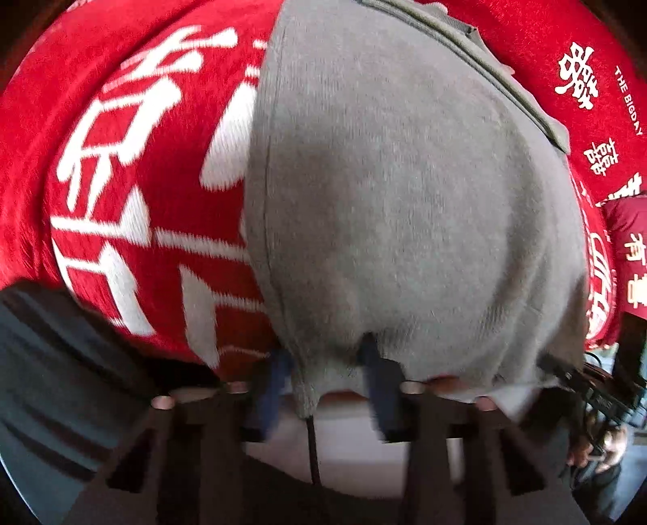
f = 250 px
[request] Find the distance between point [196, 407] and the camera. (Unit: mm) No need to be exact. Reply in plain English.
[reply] I'd estimate 63 mm.
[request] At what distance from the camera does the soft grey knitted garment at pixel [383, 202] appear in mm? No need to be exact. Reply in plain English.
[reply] About 102 mm.
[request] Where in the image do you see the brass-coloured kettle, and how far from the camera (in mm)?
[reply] There isn't a brass-coloured kettle in this view.
